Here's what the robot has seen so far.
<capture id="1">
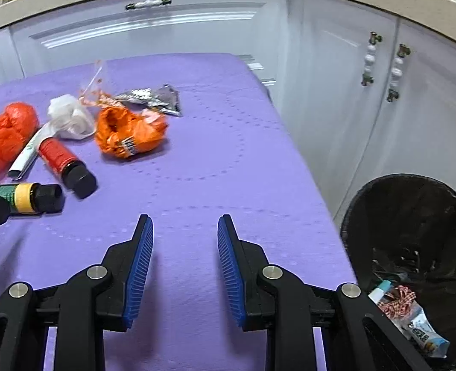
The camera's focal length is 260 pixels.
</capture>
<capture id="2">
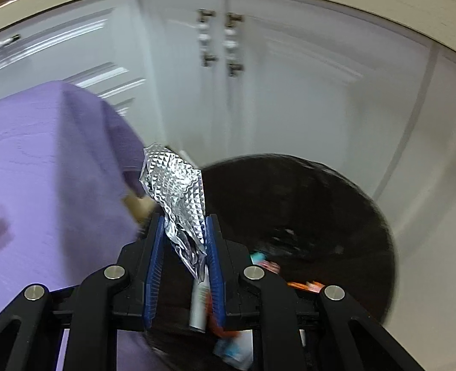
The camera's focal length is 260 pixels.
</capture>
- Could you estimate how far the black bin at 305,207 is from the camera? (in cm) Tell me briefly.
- 34.7 cm.
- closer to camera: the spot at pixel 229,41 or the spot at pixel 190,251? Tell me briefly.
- The spot at pixel 190,251.
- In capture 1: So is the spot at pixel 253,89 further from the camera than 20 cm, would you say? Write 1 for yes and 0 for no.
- 1
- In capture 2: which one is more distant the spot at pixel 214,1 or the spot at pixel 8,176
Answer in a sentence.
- It would be the spot at pixel 214,1.
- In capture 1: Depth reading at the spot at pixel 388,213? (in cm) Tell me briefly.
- 33.2 cm, roughly.
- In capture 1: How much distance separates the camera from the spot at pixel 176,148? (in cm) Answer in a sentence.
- Its depth is about 21.3 cm.
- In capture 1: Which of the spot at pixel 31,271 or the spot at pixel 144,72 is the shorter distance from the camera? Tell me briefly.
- The spot at pixel 31,271.
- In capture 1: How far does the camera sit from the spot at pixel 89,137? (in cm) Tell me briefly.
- Around 22.4 cm.
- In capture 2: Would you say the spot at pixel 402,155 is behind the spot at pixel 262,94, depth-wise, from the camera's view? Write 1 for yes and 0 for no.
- 0
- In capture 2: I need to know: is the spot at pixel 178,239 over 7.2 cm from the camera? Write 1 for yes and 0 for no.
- 1
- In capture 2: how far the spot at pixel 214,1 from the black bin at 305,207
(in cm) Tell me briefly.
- approx 37.6 cm
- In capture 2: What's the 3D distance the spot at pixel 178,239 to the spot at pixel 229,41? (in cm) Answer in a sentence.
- It's about 38.2 cm.
